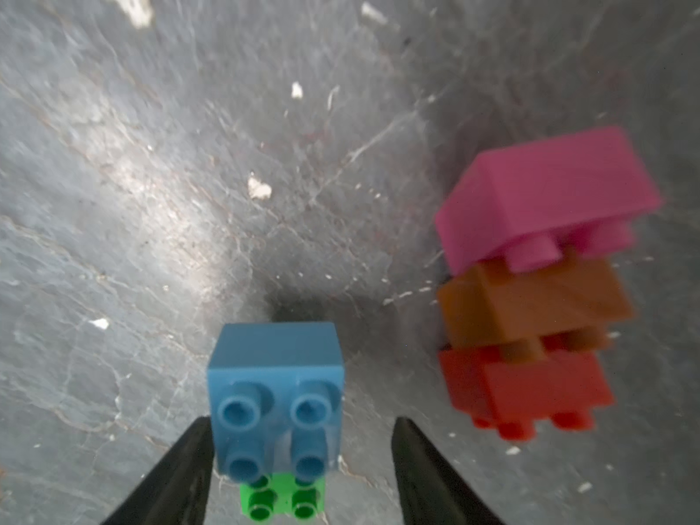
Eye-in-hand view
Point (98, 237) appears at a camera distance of 0.08 metres.
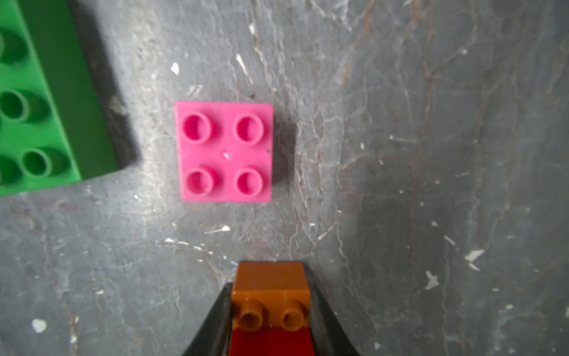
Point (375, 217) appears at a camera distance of 0.10 metres.
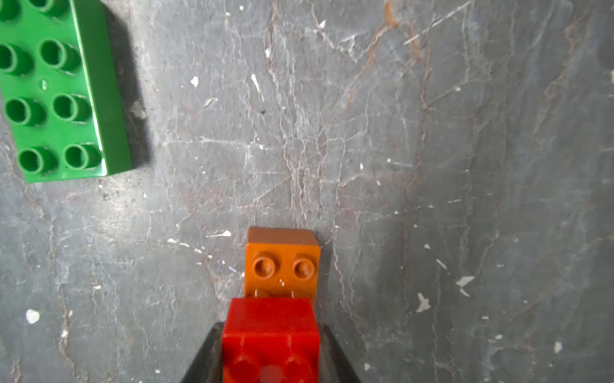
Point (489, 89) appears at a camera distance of 0.13 metres.
